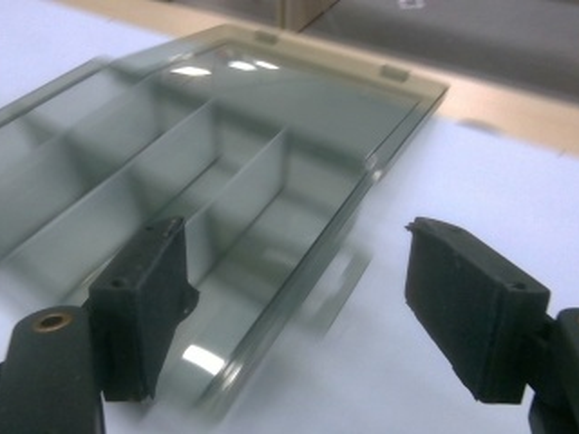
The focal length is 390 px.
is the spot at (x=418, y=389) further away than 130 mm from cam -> Yes.
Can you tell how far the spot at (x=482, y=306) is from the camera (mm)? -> 72 mm.
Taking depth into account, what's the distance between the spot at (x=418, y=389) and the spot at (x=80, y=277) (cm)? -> 16.0 cm.
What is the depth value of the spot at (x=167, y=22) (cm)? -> 42.3 cm.
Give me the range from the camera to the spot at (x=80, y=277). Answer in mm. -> 184 mm.
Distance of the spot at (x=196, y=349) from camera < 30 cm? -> Yes.
